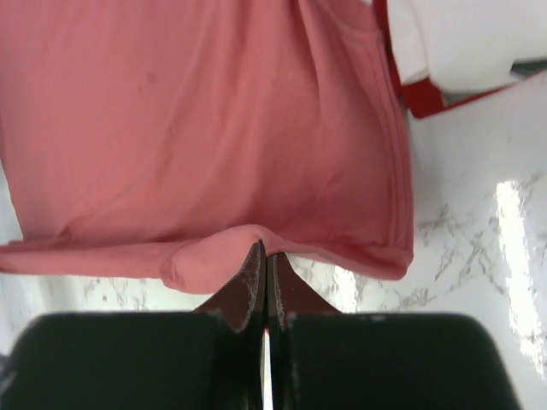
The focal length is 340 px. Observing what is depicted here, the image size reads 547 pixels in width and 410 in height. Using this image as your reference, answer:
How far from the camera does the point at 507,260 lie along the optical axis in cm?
20.8

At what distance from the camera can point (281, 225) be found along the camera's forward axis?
0.283 metres

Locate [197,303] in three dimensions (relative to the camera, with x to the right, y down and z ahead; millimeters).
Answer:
(-79, 105, 357)

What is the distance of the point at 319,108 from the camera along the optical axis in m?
0.251

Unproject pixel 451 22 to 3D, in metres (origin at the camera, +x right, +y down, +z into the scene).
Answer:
(0.078, -0.079, 0.143)

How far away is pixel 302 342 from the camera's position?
3.3 cm

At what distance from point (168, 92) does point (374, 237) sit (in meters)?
0.243

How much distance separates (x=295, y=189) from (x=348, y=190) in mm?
48

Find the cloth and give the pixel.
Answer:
(254,237)

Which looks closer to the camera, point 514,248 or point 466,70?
point 466,70

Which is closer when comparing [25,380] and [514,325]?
[25,380]

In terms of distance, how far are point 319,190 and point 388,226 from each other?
0.060 m

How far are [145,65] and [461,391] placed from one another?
0.384 metres

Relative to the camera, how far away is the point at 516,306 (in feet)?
0.688

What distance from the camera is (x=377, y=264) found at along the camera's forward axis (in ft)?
0.738

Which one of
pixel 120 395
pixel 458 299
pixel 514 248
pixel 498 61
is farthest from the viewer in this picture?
pixel 458 299

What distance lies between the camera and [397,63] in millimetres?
192

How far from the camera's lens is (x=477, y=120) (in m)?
0.206
